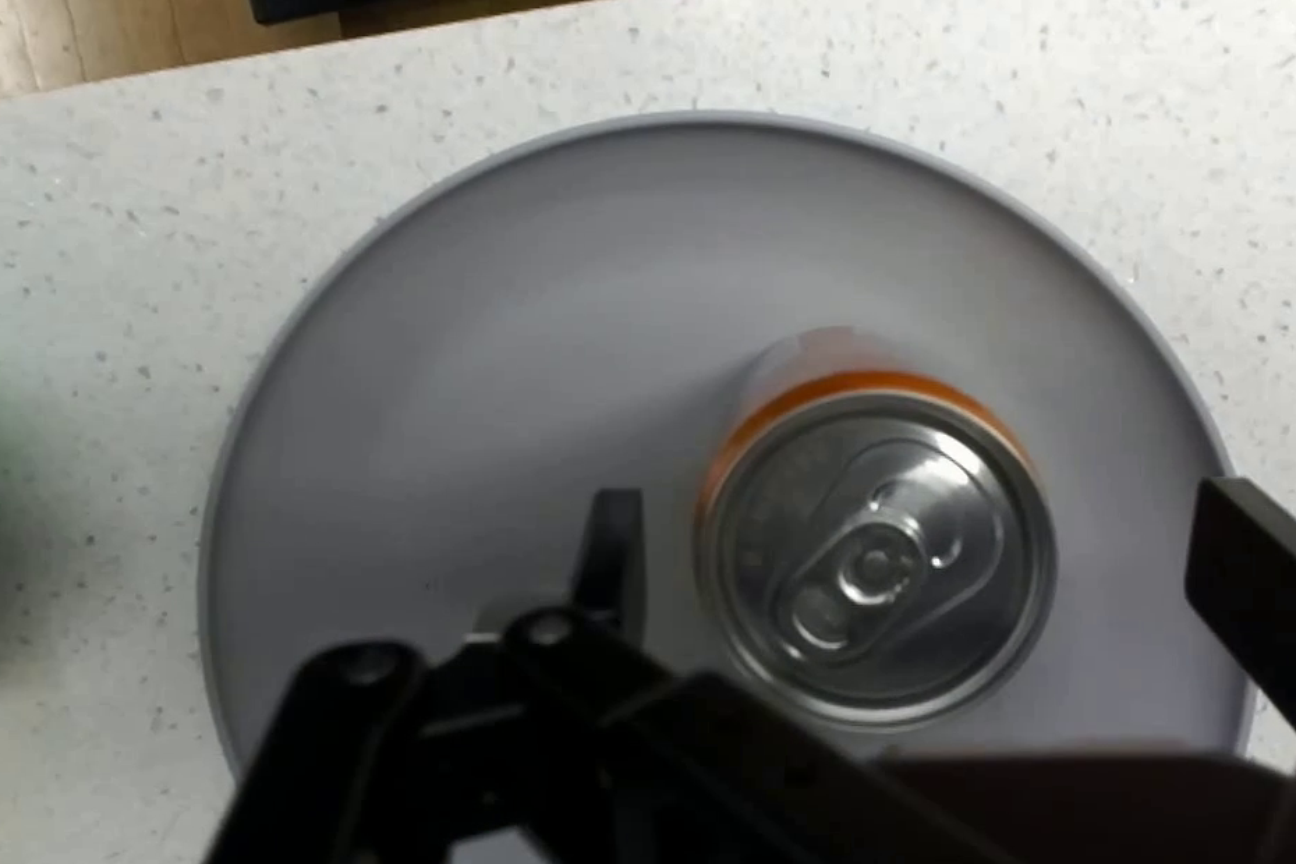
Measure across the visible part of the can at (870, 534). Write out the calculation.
Physical span ≈ 5.6 cm
Edge pixels: (708, 470), (1049, 606)
Span in the image = √((1049 − 708)² + (606 − 470)²) = 367 px
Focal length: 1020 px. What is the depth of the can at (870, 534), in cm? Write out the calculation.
Depth = focal length × physical span ÷ span in the image = 1020 × 5.6 ÷ 367 = 15.6 cm
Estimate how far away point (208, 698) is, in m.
0.288
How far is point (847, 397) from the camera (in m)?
0.150
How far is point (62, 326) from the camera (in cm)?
27.0
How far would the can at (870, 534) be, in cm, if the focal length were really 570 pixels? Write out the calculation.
Depth = focal length × physical span ÷ span in the image = 570 × 5.6 ÷ 367 = 8.7 cm
